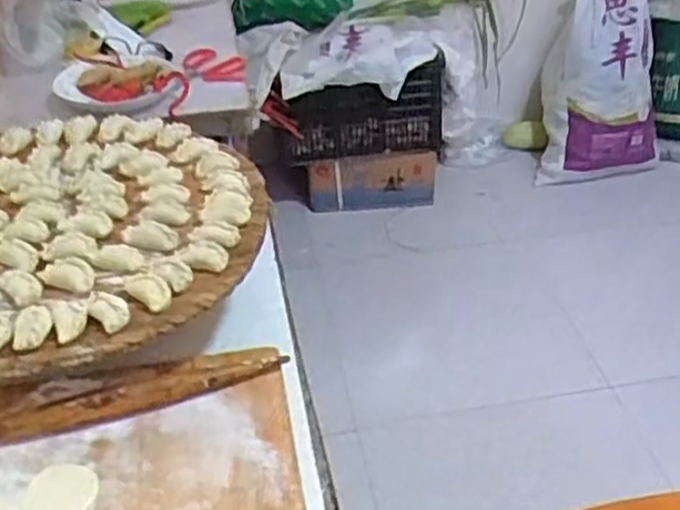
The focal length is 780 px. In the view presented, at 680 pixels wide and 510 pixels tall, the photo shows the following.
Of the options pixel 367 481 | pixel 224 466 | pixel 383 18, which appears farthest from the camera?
pixel 383 18

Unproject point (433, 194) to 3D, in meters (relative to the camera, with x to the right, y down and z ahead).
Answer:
(0.288, -0.186, 2.390)

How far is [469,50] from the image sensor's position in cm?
226.4

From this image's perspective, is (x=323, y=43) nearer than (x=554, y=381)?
No

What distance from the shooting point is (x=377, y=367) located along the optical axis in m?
1.794

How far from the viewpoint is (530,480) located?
5.228 feet

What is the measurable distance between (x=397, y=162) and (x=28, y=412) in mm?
1668

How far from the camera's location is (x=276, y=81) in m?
2.249

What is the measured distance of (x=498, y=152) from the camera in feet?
8.308

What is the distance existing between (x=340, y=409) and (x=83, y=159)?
2.819 feet

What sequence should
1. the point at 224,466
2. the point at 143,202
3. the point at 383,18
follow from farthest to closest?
the point at 383,18, the point at 143,202, the point at 224,466

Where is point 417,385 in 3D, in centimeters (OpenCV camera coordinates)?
(17.6, 29.4, 176.0)

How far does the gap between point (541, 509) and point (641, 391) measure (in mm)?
391

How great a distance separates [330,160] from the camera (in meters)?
2.388

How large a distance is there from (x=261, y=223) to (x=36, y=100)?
80.6 cm

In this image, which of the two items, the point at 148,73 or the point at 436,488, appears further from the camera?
the point at 436,488

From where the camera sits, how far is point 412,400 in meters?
1.721

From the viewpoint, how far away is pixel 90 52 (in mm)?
1603

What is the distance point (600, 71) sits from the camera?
7.015 ft

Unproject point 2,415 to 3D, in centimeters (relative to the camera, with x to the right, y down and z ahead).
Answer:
(-33.0, 15.7, 79.8)

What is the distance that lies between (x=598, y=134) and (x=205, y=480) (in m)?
1.856

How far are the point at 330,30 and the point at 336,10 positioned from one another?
0.062 metres

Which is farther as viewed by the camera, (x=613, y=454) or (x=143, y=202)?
(x=613, y=454)
